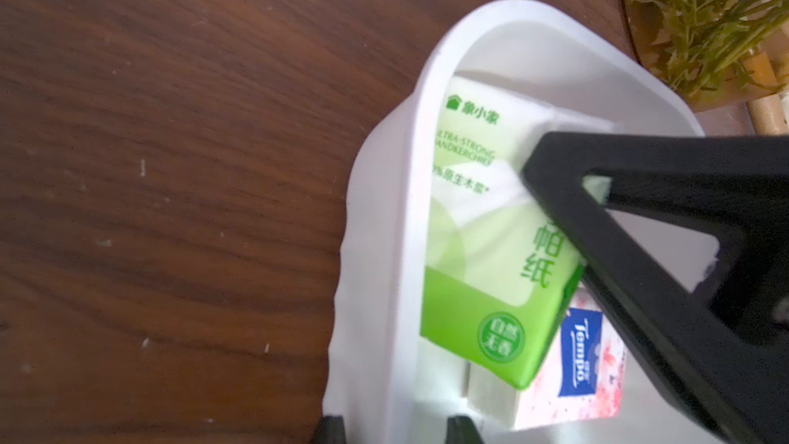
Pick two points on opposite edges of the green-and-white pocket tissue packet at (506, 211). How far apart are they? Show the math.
Real size ≈ 6.9 cm
Edge pixels: (473, 362), (531, 99)
Size in pixels = √((531 - 473)² + (362 - 99)²) = 269 px
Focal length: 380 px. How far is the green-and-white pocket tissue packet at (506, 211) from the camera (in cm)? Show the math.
Depth = focal length · real size / size in pixels = 380 · 6.9 / 269 = 9.7 cm
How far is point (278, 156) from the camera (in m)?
0.128
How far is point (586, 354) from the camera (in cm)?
16.1
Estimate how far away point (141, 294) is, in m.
0.105
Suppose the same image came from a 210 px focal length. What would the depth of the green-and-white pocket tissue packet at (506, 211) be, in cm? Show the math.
Depth = focal length · real size / size in pixels = 210 · 6.9 / 269 = 5.4 cm
